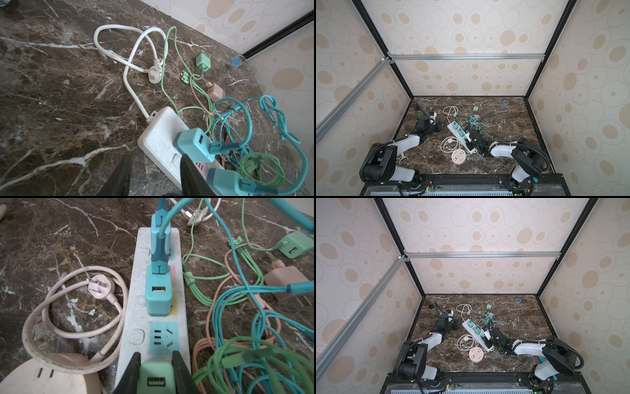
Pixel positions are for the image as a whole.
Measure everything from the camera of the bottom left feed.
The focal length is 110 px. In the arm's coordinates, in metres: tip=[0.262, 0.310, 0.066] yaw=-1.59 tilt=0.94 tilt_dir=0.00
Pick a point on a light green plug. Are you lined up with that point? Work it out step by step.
Light green plug: at (157, 374)
Going straight down, the gripper lands at: (155, 357)
Offset right in the picture: about 0.002 m
Offset up in the picture: about -0.010 m
Picture right, in the arm's axes = (cos(yaw), sin(yaw)) = (cos(-1.59), sin(-1.59)) = (-0.019, -1.000)
Picture up, in the arm's axes = (-sin(yaw), cos(yaw)) = (1.000, -0.019)
Move = offset right * picture right + offset up * picture up = 0.002 * (-0.019, -1.000) + (-0.010) * (1.000, -0.019) = (-0.010, -0.002) m
New position = tip + move = (0.262, 0.310) + (-0.010, -0.002) = (0.252, 0.308) m
Distance to move = sqrt((-0.010)^2 + (-0.002)^2) = 0.010 m
Lined up (within 0.02 m)? 0.010 < 0.02, so yes
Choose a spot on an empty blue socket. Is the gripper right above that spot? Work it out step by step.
Empty blue socket: at (164, 338)
Going straight down, the gripper lands at: (155, 357)
Offset right in the picture: about 0.010 m
Offset up in the picture: about 0.017 m
Picture right, in the arm's axes = (cos(yaw), sin(yaw)) = (cos(-1.59), sin(-1.59)) = (-0.019, -1.000)
Picture up, in the arm's axes = (-sin(yaw), cos(yaw)) = (1.000, -0.019)
Move = offset right * picture right + offset up * picture up = 0.010 * (-0.019, -1.000) + 0.017 * (1.000, -0.019) = (0.017, -0.010) m
New position = tip + move = (0.262, 0.310) + (0.017, -0.010) = (0.279, 0.300) m
Distance to move = sqrt(0.017^2 + (-0.010)^2) = 0.01972 m
Lined up (within 0.02 m)? 0.01972 < 0.02, so yes
